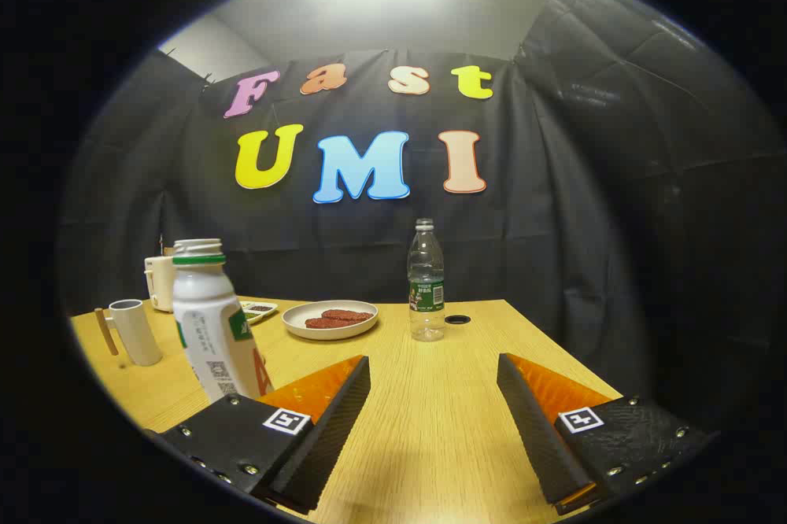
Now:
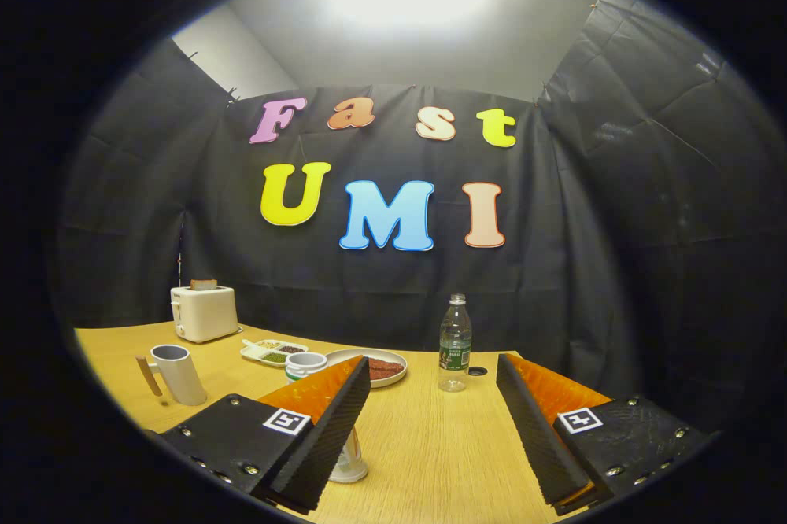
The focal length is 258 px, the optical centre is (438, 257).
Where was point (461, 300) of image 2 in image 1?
[428, 224]
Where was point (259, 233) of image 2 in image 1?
[234, 200]
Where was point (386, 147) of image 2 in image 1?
[359, 105]
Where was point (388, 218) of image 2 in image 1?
[362, 168]
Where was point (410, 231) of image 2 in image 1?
[385, 180]
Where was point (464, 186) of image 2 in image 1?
[440, 135]
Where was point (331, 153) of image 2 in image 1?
[304, 116]
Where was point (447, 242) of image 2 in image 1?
[424, 189]
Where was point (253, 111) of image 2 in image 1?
[227, 89]
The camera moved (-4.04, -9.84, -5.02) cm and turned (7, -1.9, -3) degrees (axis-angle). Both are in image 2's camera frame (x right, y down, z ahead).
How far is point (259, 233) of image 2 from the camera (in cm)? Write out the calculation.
Same point in image 1: (234, 200)
Lens distortion: too large to triangulate
Depth ≈ 94.2 cm
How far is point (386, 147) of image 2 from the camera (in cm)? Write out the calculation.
Same point in image 1: (359, 105)
Lens distortion: too large to triangulate
Depth ≈ 99.3 cm
